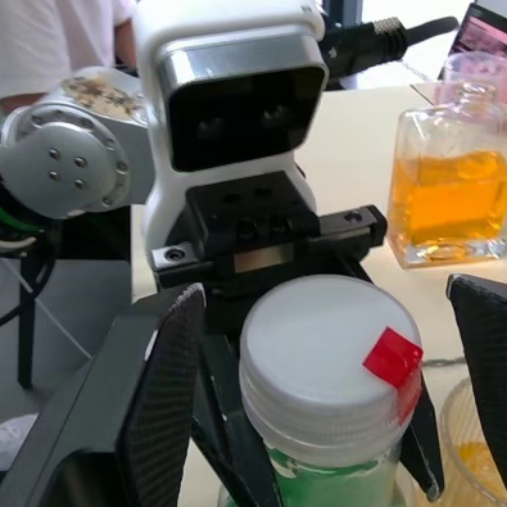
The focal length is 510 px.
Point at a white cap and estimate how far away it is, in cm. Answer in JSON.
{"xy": [315, 403], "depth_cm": 9.5}
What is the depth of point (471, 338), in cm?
9.1
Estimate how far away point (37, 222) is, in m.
0.283
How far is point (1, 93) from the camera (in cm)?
78.4
